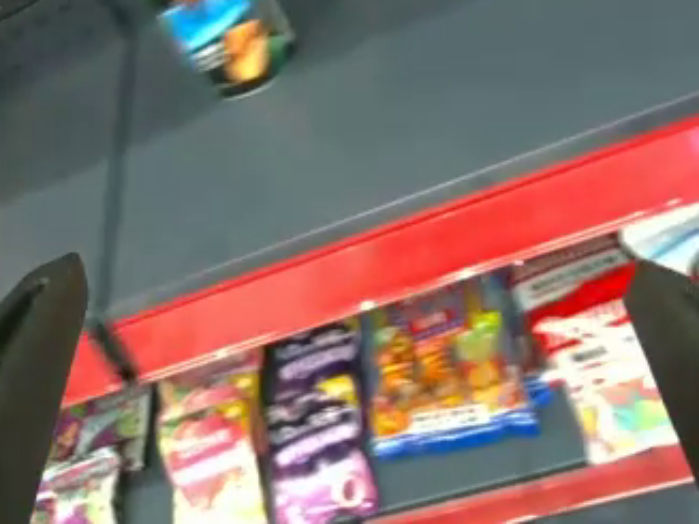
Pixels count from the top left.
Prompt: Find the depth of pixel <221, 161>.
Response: 0.429 m.

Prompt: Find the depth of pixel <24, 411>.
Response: 0.097 m.

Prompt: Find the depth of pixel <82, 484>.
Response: 0.810 m.

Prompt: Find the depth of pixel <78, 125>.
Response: 0.525 m.

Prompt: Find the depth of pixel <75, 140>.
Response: 0.513 m.

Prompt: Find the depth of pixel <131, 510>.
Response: 0.794 m.

